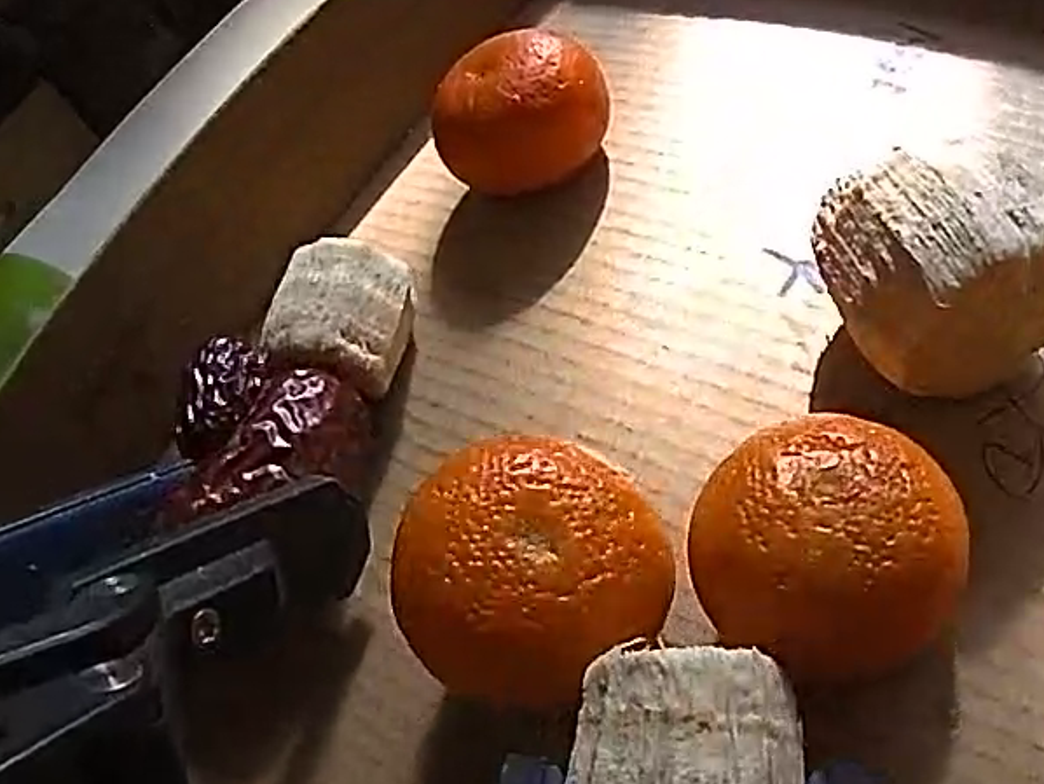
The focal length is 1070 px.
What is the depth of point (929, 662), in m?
0.135
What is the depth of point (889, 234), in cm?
13.3
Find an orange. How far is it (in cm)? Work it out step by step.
Pixel: (830, 536)
Endpoints: (688, 548), (968, 548)
Span in pixels = 968 - 688 = 280 px
Real span ≈ 3.3 cm
Distance = focal length × real span / span in pixels = 1070 × 3.3 / 280 = 12.6 cm
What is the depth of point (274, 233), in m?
0.202
